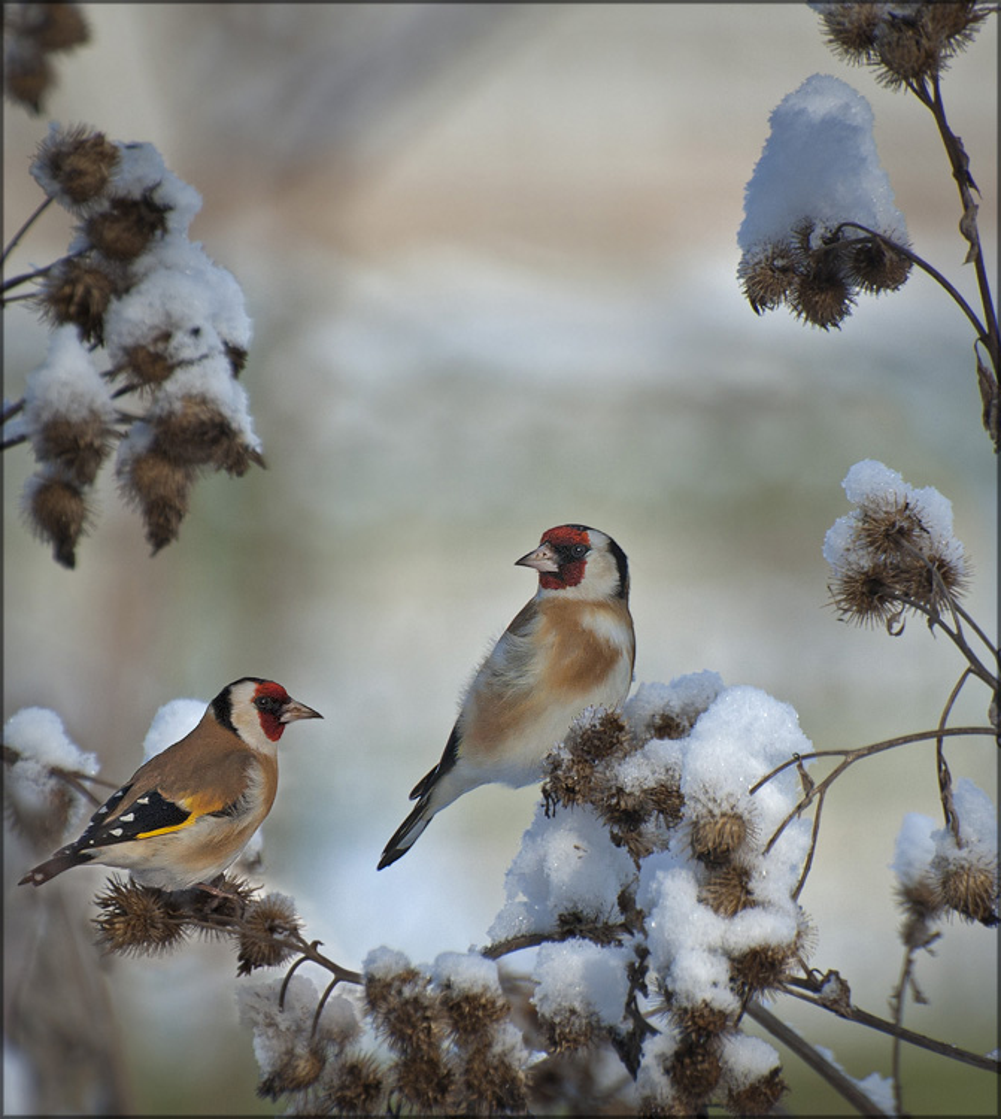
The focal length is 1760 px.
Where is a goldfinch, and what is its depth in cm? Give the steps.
Position in the image: (537, 675)
Edges: (379, 869), (621, 549)
Apparent size = sqrt((621 - 379)^2 + (869 - 549)^2) = 401 px
Real size ≈ 11.6 cm
Distance from the camera = focal length * real size / apparent size = 1760 * 11.6 / 401 = 50.9 cm
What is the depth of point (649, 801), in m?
0.362
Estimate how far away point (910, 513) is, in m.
0.370
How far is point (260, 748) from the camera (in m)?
0.470
